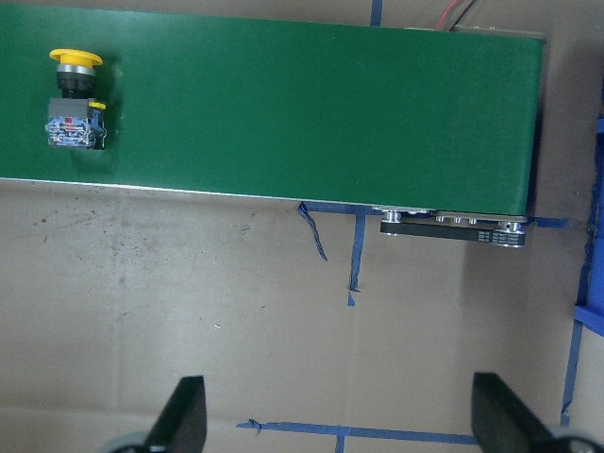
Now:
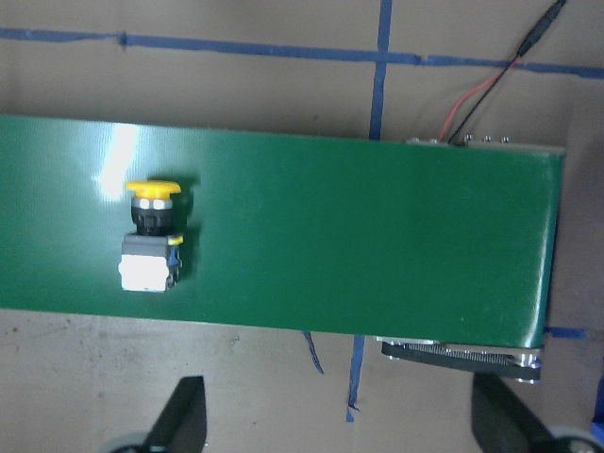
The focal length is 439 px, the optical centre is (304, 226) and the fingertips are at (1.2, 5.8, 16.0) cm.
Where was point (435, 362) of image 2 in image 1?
[429, 234]
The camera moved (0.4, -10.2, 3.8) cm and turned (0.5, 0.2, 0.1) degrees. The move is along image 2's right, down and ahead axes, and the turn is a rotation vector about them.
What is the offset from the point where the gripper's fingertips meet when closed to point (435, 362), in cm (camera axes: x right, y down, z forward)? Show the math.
Match in image 1: (429, 234)
Lens distortion: small
With the camera's turn undone = (429, 234) rotated by (-0.5, -0.2, -0.1) degrees = (427, 238)
Parallax in y = 238 - 362 = -124 px
Pixels from centre = 238 - 226 = 12 px
Depth = (focal length · move down - pixels from centre · move ahead) / parallax = (439 · (-10.2) - 12 · 3.8) / (-124) = (-4477.8 - 45.6) / (-124) = -4523.4 / (-124) = 36.5 cm
Right of the camera = (x - centre x) · depth / focal length = (435 - 304) · 36.5 / 439 = 10.9 cm
Down from the camera = (y - centre y) · depth / focal length = (362 - 226) · 36.5 / 439 = 11.3 cm
From the fingertips = (right, down, depth) - fingertips = (10.9, 11.3, 36.5) - (1.2, 5.8, 16.0) = (9.7, 5.5, 20.5) cm
Between the fingers? no
